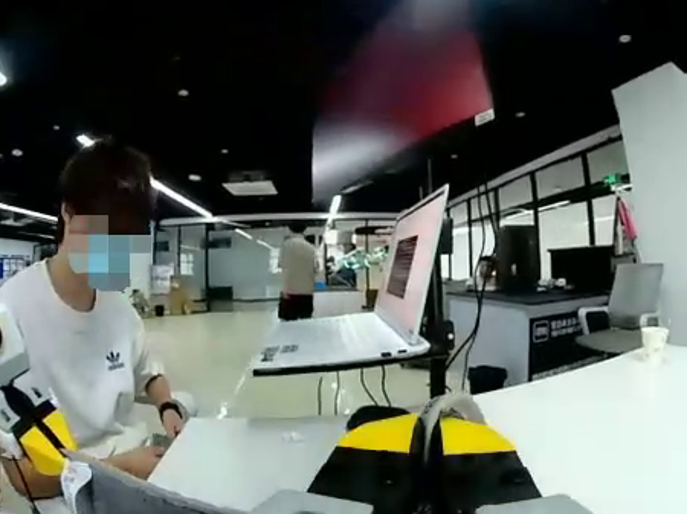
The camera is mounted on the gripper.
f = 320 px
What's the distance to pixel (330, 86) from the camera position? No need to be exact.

Its depth is about 78 cm.

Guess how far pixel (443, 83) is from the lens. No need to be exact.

Roughly 40 cm from the viewpoint.

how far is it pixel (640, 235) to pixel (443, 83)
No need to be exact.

249 cm

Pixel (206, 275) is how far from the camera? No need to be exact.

The camera is 593 cm from pixel (206, 275).

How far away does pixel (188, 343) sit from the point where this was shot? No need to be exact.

437 cm.

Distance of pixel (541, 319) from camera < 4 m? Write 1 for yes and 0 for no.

1

